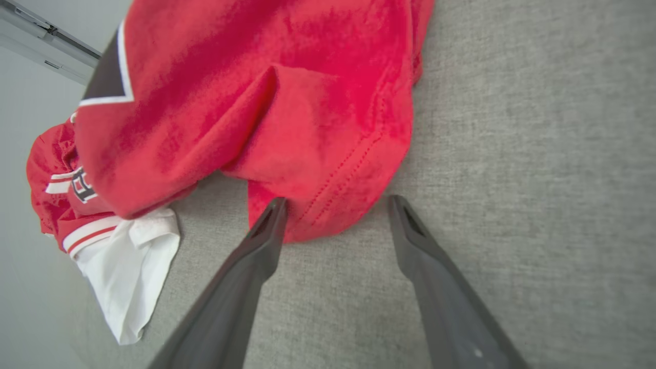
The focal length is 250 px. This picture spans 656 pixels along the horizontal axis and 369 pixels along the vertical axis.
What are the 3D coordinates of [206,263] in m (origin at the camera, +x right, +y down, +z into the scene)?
(-0.080, 0.053, 0.166)

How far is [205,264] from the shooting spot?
0.547ft

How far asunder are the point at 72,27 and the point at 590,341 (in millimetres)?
1280

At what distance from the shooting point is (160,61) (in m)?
0.108

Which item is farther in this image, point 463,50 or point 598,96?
point 463,50

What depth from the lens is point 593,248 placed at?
0.253 feet

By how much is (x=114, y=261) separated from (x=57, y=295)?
0.269 m

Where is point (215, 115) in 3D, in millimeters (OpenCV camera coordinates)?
(-52, -32, 117)

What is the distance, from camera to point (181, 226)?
0.635 feet

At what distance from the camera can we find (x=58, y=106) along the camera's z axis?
2.213 feet

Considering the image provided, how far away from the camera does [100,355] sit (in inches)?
8.69

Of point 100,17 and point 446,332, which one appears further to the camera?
point 100,17

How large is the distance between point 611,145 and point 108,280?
0.940 feet

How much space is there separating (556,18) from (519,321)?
0.403ft

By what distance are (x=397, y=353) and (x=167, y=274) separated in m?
0.172

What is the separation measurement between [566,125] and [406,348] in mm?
103

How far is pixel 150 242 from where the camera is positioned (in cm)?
18.8

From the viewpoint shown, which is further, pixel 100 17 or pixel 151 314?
pixel 100 17

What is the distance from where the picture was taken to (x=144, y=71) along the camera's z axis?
0.355 feet

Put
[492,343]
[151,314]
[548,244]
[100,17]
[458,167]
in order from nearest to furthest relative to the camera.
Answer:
[492,343]
[548,244]
[458,167]
[151,314]
[100,17]

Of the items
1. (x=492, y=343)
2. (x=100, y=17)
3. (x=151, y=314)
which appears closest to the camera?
(x=492, y=343)

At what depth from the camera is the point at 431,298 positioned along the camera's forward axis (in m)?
0.068

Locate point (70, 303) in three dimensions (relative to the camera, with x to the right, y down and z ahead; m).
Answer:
(-0.309, 0.144, 0.287)
